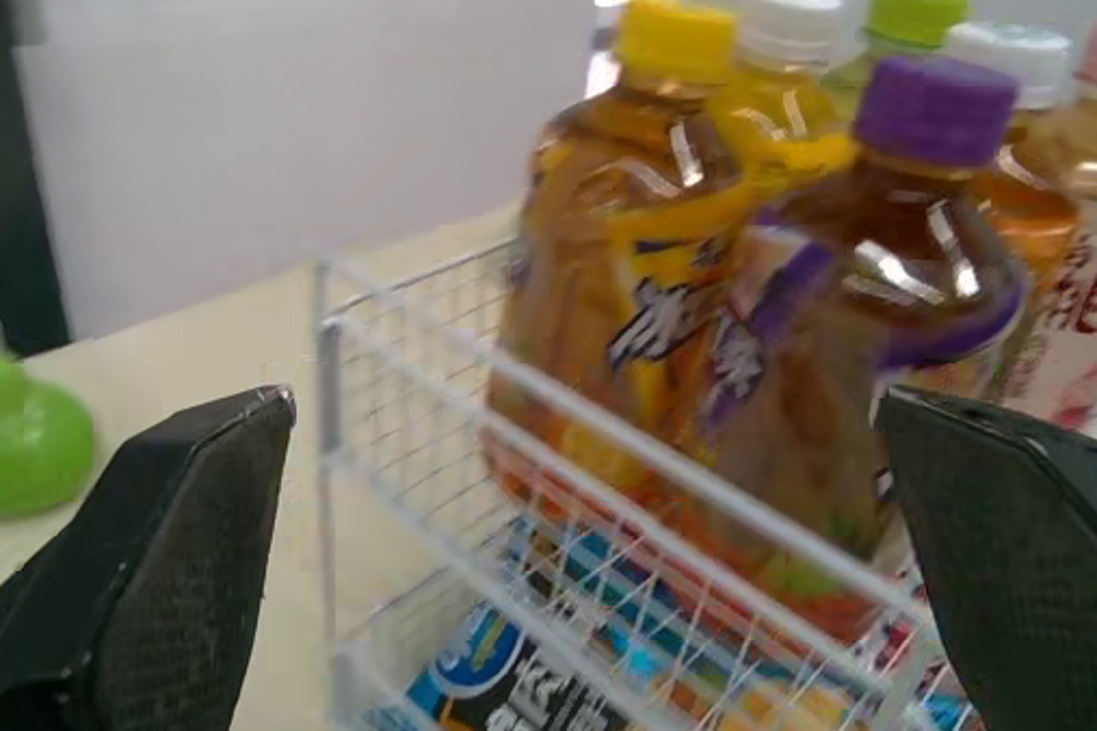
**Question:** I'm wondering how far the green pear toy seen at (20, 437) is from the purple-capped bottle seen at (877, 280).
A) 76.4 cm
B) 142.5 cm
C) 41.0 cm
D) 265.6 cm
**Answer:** C

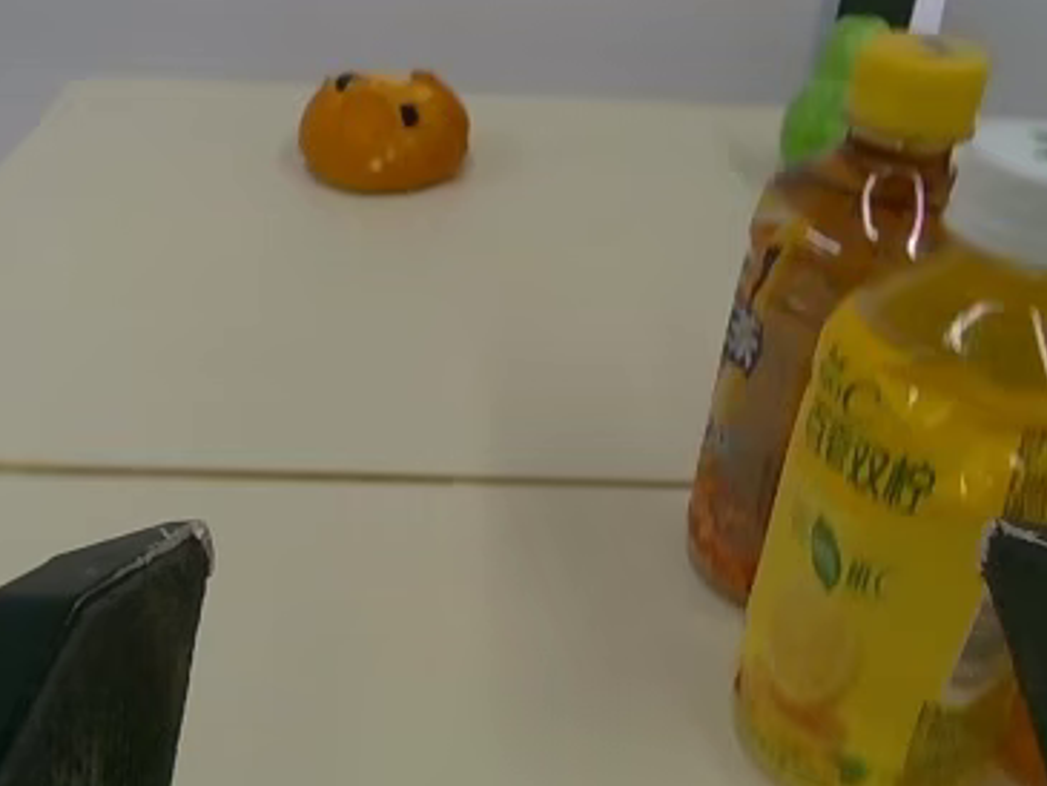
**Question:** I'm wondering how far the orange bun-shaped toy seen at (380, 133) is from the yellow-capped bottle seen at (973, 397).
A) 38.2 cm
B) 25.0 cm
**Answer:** A

